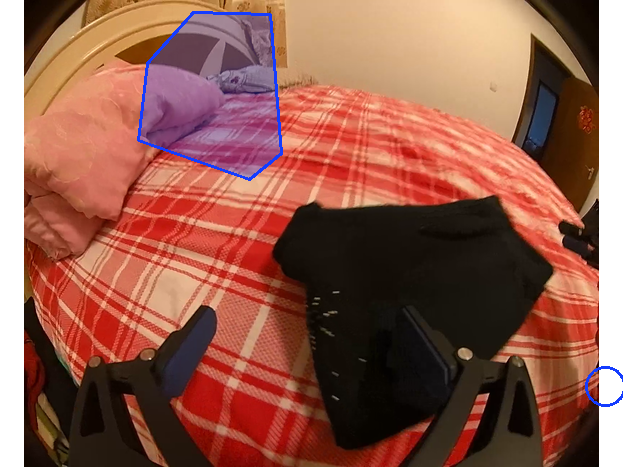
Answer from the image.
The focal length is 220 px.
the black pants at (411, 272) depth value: 13.9 centimeters
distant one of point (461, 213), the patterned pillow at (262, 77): The patterned pillow at (262, 77)
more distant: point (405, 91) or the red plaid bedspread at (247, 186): Point (405, 91)
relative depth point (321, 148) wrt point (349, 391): 25.3 centimeters
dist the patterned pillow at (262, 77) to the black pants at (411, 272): 104.1 centimeters
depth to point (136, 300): 15.4 centimeters
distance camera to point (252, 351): 13.8 centimeters
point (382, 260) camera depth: 14.5 centimeters
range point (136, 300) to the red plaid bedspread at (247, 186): 18.2 centimeters
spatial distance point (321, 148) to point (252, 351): 32.8 centimeters
